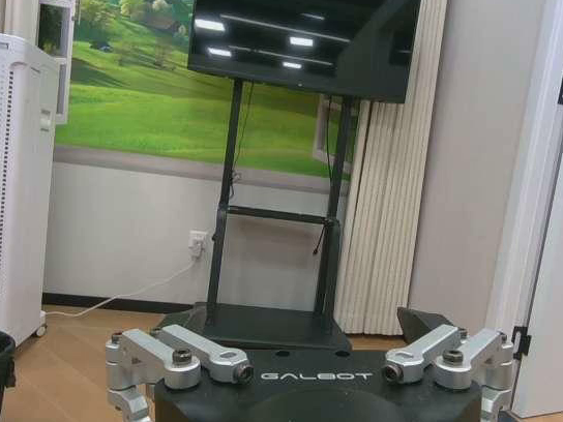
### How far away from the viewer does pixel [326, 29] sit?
around 68.6 inches

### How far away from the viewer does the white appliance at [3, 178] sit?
around 48.2 inches

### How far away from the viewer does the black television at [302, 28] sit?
around 68.1 inches

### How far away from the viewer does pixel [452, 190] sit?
around 71.2 inches

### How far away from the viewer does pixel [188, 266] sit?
around 79.2 inches

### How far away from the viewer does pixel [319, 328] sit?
around 72.8 inches

